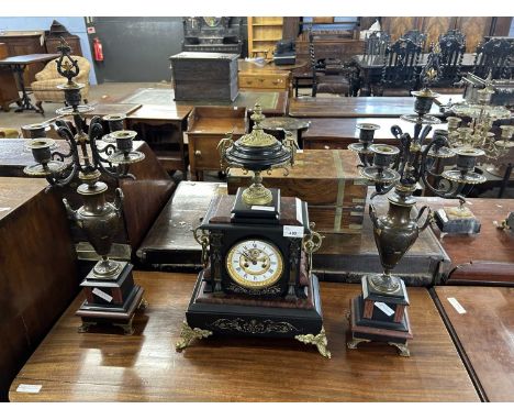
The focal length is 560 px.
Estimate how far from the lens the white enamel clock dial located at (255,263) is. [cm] The distance between the lens and the white enamel clock dial located at (255,263) is 106cm.
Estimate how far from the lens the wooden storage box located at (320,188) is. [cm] The distance between the lens and the wooden storage box located at (320,188) is 128cm.
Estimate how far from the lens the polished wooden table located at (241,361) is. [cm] The distance between the lens and the polished wooden table located at (241,361) is 110cm.
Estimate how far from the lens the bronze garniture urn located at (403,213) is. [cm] The distance between the lens and the bronze garniture urn located at (403,213) is 102cm.
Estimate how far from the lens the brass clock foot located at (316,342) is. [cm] The distance between the lens and the brass clock foot located at (316,342) is 110cm.
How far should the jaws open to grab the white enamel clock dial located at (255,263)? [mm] To fit around the white enamel clock dial located at (255,263), the fingers should spread 107mm.
